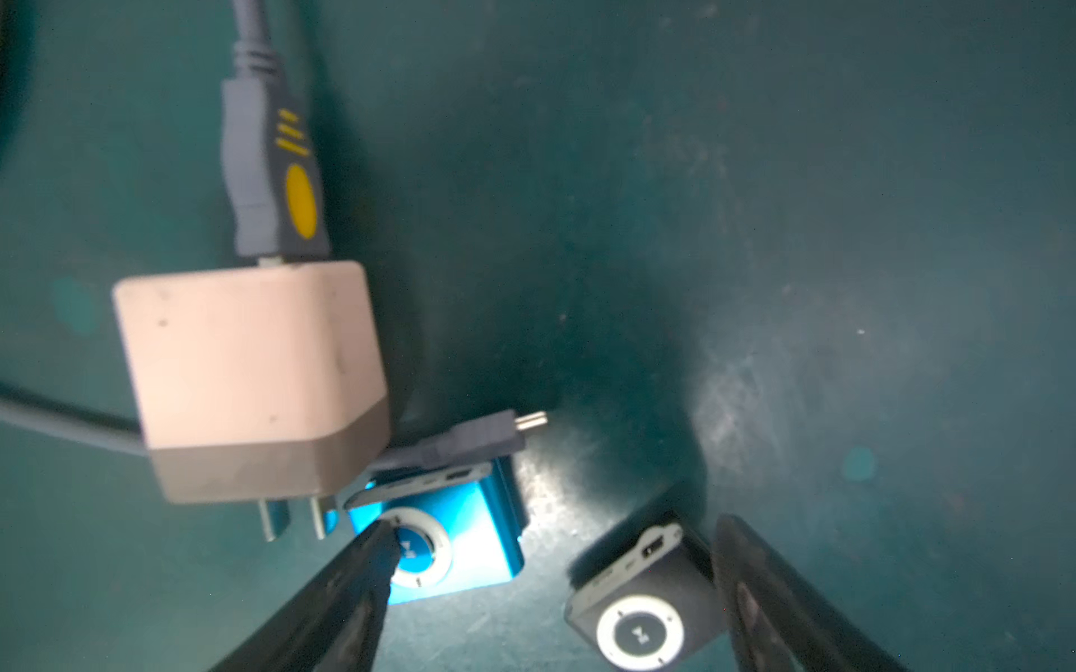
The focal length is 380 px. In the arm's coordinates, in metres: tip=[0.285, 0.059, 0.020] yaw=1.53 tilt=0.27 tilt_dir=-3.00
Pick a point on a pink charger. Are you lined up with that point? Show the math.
Pink charger: pixel (251, 372)
Spot straight below the gripper: (556, 513)
Gap right in the picture ≈ -0.059 m
Gap up in the picture ≈ 0.046 m
Picture right, in the arm's axes = (cos(yaw), sin(yaw)) = (cos(1.53), sin(1.53)) = (0.041, 0.999)
Picture up, in the arm's axes = (-sin(yaw), cos(yaw)) = (-0.999, 0.041)
Move = gap right × picture right + gap up × picture up = -0.059 × (0.041, 0.999) + 0.046 × (-0.999, 0.041) = (-0.048, -0.057) m
Goal = tip + move = (0.285, 0.059) + (-0.048, -0.057) = (0.237, 0.002) m
Distance to move = √((-0.048)² + (-0.057)²) = 0.075 m
Lined up (within 0.02 m)? 0.075 ≥ 0.02, so no
